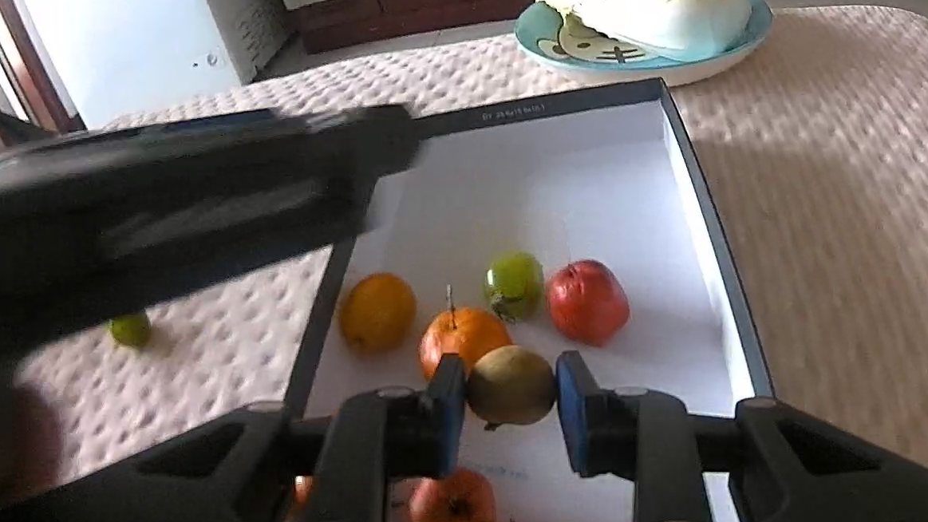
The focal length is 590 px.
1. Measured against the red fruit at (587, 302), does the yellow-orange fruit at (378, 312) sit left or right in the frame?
Left.
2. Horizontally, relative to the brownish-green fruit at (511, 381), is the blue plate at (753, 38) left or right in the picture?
Right.
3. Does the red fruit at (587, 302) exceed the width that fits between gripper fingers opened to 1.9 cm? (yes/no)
Yes.
